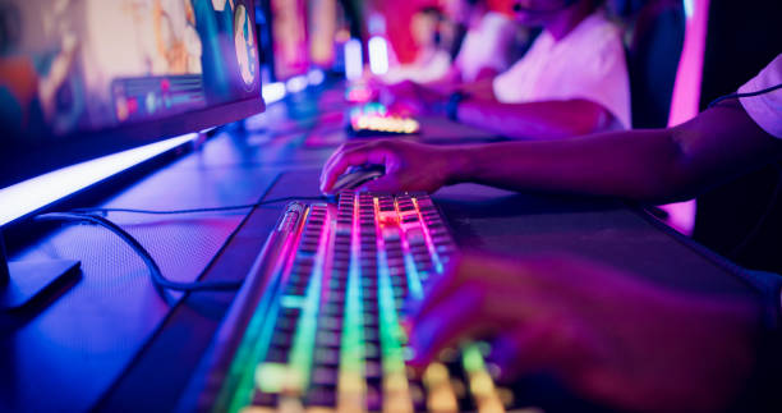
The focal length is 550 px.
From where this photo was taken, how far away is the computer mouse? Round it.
roughly 26 in

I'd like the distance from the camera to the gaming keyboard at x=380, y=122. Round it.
roughly 45 in

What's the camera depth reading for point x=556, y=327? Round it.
roughly 12 in

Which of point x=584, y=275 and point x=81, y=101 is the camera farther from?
point x=81, y=101

